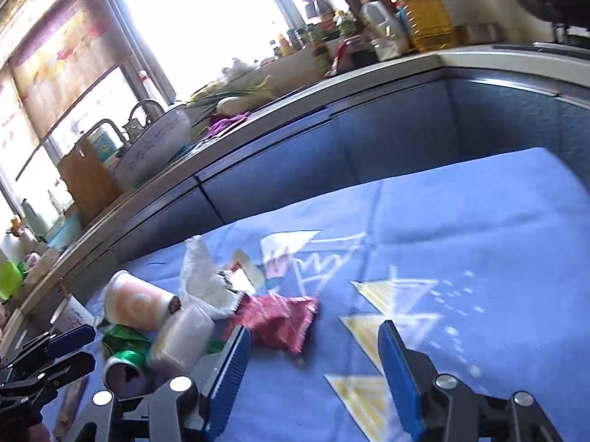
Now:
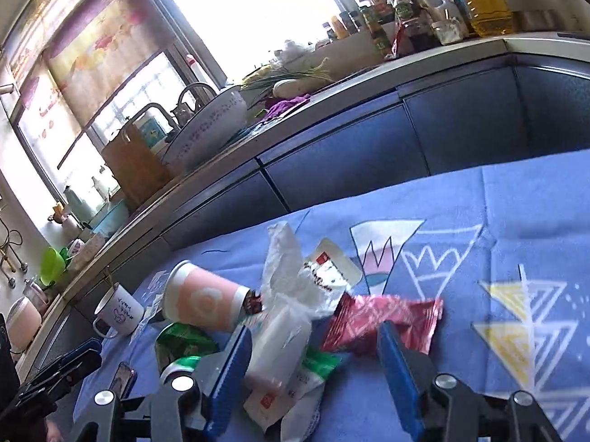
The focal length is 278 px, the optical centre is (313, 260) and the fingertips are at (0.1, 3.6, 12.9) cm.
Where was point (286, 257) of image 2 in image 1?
[199, 265]
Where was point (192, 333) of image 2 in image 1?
[129, 333]
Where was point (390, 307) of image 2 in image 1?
[274, 304]
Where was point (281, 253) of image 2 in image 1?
[195, 262]
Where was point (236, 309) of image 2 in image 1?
[162, 310]
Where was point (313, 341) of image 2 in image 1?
[215, 334]
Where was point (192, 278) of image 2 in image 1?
[127, 286]
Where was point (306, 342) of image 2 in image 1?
[208, 335]
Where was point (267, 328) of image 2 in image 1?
[177, 323]
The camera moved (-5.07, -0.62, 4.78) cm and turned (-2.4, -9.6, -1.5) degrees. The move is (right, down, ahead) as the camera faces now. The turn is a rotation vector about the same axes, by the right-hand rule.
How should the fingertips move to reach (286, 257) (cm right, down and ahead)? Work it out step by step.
Match in image 1: (199, 265)
Lens distortion: too large to triangulate
Depth by eye: about 26.0 cm
Right of the camera = (x - centre x) * depth / focal length = (286 - 313) * 26.0 / 278 = -2.5 cm
Down from the camera = (y - centre y) * depth / focal length = (257 - 260) * 26.0 / 278 = -0.3 cm
From the fingertips = (right, down, depth) - fingertips = (-2.5, -0.3, 26.0) - (0.1, 3.6, 12.9) = (-2.6, -3.9, 13.1) cm
Between the fingers? no
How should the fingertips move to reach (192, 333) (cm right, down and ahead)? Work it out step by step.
Match in image 1: (129, 333)
Lens distortion: too large to triangulate
Depth by eye: about 27.8 cm
Right of the camera: about -13.4 cm
Down from the camera: about 8.0 cm
From the fingertips = (right, down, depth) - fingertips = (-13.4, 8.0, 27.8) - (0.1, 3.6, 12.9) = (-13.5, 4.4, 14.9) cm
Between the fingers? no
